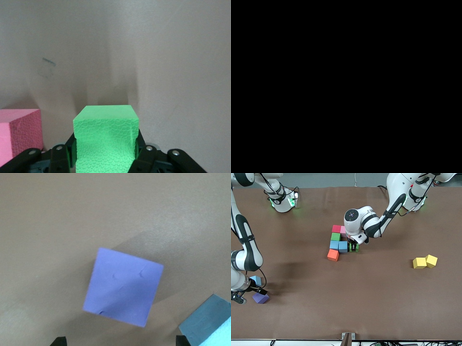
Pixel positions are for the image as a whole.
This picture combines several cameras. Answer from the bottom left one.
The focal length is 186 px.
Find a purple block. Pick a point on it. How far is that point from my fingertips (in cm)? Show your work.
Where the fingertips would meet: at (121, 339), depth ≈ 16.4 cm
Purple block: at (122, 286), depth ≈ 16.7 cm
Ahead = object depth - fingertip depth = 16.7 - 16.4 = 0.3 cm
Right of the fingertips ≈ 0.1 cm
Down from the fingertips ≈ -4.6 cm
Total distance = sqrt(ahead^2 + right^2 + down^2) = sqrt(0.3^2 + 0.1^2 + (-4.6)^2) = 4.6 cm
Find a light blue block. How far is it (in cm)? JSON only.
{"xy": [230, 337], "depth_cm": 16.0}
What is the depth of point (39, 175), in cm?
20.9
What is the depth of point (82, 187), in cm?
21.0
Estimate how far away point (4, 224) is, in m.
0.215
